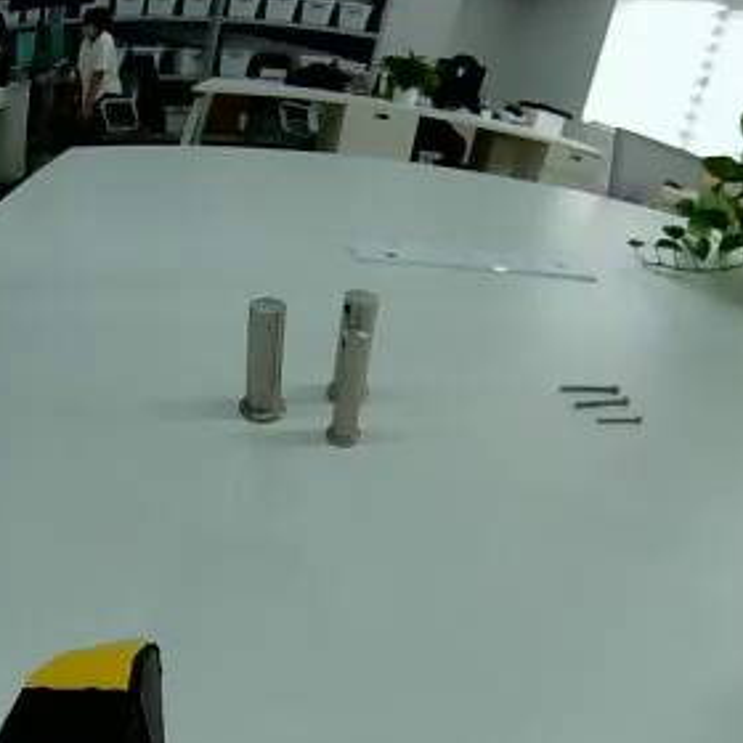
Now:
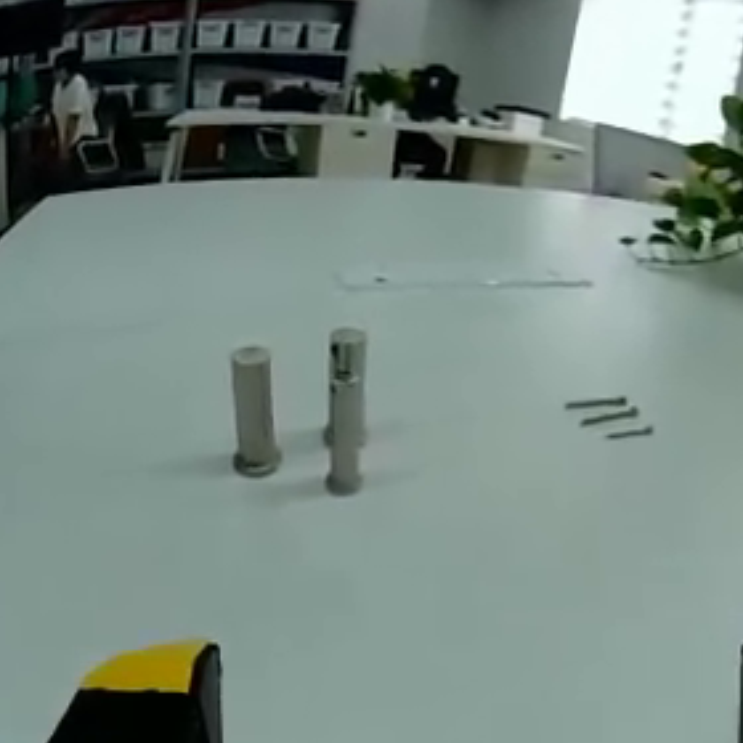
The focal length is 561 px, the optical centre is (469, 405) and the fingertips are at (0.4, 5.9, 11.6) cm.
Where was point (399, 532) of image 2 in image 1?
[392, 492]
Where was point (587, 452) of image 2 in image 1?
[580, 436]
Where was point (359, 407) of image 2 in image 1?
[364, 366]
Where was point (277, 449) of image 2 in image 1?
[281, 399]
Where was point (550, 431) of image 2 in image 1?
[546, 413]
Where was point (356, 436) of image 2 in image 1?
[359, 393]
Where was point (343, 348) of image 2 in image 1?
[355, 308]
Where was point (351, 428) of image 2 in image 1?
[355, 385]
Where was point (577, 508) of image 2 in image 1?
[566, 485]
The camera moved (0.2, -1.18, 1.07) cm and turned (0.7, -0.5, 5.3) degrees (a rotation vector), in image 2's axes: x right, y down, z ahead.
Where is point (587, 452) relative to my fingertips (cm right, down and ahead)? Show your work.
In image 1: (580, 436)
Lens distortion: small
Without the rotation = (580, 436) rotated by (-0.7, 0.5, -5.3) degrees = (588, 432)
Disparity in y = 432 - 452 = -20 px
Pixels from centre = 432 - 405 = 27 px
Depth = (focal length * move down - pixels from centre * move ahead) / disparity = (561 * (-1.18) - 27 * 1.07) / (-20) = (-661.98 - 28.89) / (-20) = -690.87 / (-20) = 34.5 cm
Right of the camera: about 7.4 cm
Down from the camera: about 3.0 cm
Offset = (right, down, depth) - fingertips = (7.4, 3.0, 34.5) - (0.4, 5.9, 11.6) = (7.0, -2.9, 22.9) cm
Between the fingers? no
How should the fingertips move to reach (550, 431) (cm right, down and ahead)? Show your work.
In image 1: (546, 413)
Lens distortion: small
Without the rotation = (546, 413) rotated by (-0.7, 0.5, -5.3) degrees = (552, 412)
Disparity in y = 412 - 431 = -19 px
Pixels from centre = 412 - 405 = 7 px
Depth = (focal length * move down - pixels from centre * move ahead) / disparity = (561 * (-1.18) - 7 * 1.07) / (-19) = (-661.98 - 7.49) / (-19) = -669.47 / (-19) = 35.2 cm
Right of the camera = (x - centre x) * depth / focal length = (550 - 469) * 35.2 / 561 = 5.1 cm
Down from the camera = (y - centre y) * depth / focal length = (431 - 405) * 35.2 / 561 = 1.6 cm
Offset = (right, down, depth) - fingertips = (5.1, 1.6, 35.2) - (0.4, 5.9, 11.6) = (4.7, -4.3, 23.6) cm
Between the fingers? no
